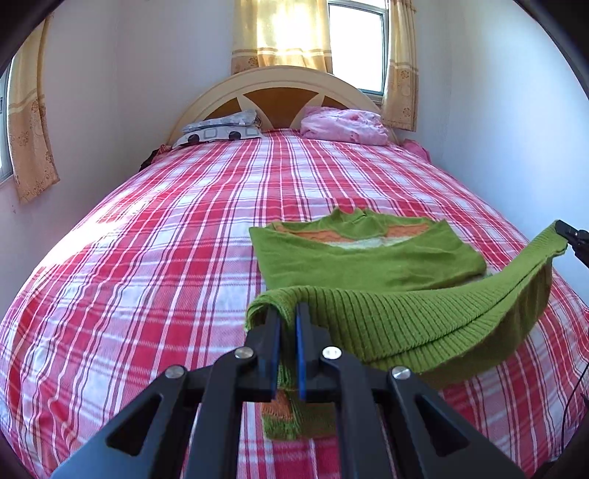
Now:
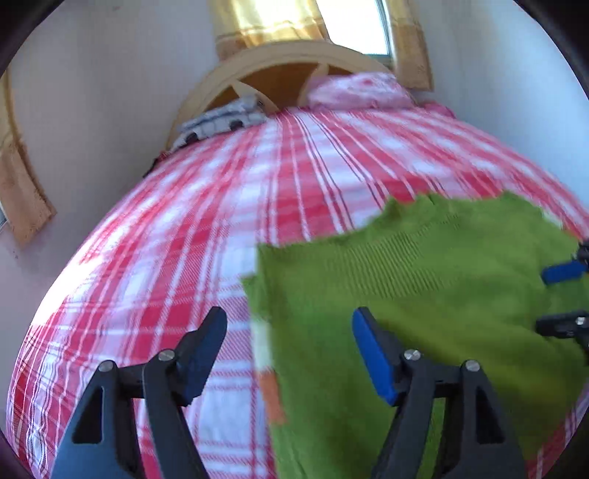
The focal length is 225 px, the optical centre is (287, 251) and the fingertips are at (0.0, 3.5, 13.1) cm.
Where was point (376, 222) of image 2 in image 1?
[325, 219]
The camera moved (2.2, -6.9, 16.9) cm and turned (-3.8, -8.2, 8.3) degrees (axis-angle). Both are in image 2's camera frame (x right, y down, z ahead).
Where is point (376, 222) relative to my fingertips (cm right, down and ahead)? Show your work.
Match in image 1: (325, 219)
Lens distortion: too large to triangulate
Depth by eye ≈ 23.0 cm
Right of the camera ≈ 9.6 cm
Down from the camera ≈ -3.1 cm
Offset = (right, down, depth) - fingertips = (9.6, -3.1, 23.0) - (0.0, 3.5, 13.1) = (9.6, -6.6, 9.9) cm
If I closed now, would that point be between the fingertips? no
